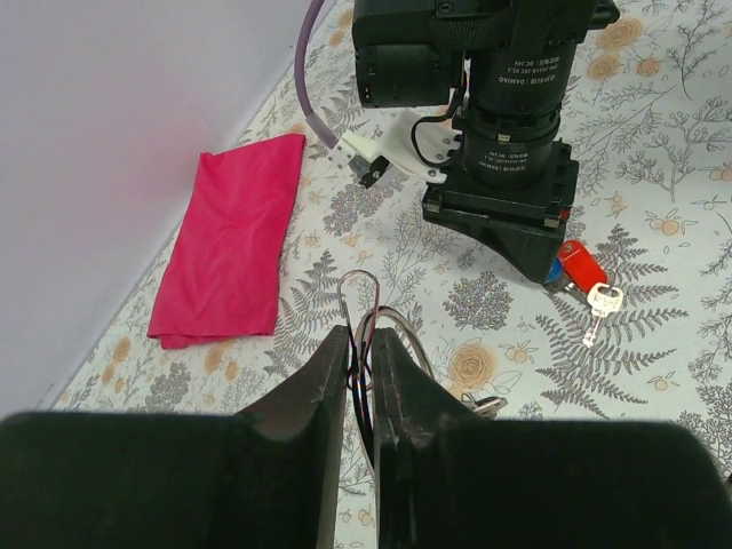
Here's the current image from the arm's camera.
**Question:** How far does the camera sit from the point at (452, 340)? (Unit: centimetres) Format: JSON
**Answer:** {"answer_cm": 40.5}

**Question:** Estimate the camera's range to the point at (217, 311). (Unit: centimetres) Format: JSON
**Answer:** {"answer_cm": 54.7}

**Question:** Who is nearer to the camera, the point at (361, 167) or the point at (47, 331)? Format: JSON
**Answer:** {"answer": "point at (361, 167)"}

**Question:** Which has the lower depth value, the point at (315, 79) or the point at (447, 358)? Format: JSON
**Answer:** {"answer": "point at (447, 358)"}

**Question:** Distance between the point at (315, 79) and the point at (452, 340) please
(Unit: centimetres) Format: JSON
**Answer:** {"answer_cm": 46.9}

